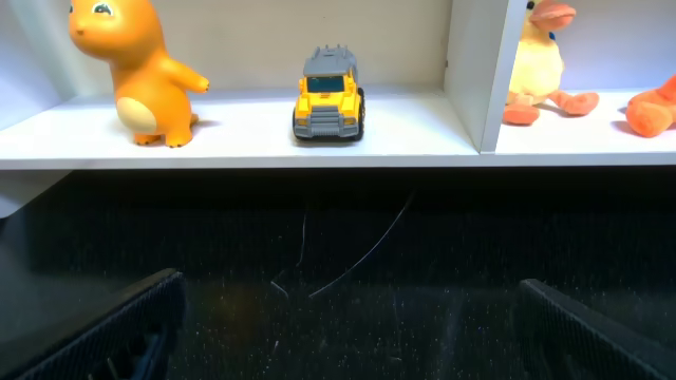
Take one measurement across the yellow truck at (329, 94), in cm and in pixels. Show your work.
True span ≈ 7.9 cm
Edge pixels: (329, 48), (329, 136)
Apparent span = 136 - 48 = 88 px
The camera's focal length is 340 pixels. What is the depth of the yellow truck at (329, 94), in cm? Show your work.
Distance = focal length · true span / apparent span = 340 · 7.9 / 88 = 30.5 cm
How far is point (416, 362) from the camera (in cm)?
23.4
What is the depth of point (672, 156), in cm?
26.5
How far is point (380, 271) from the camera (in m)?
0.304
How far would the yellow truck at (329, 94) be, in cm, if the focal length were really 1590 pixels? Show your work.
Distance = focal length · true span / apparent span = 1590 · 7.9 / 88 = 142.7 cm
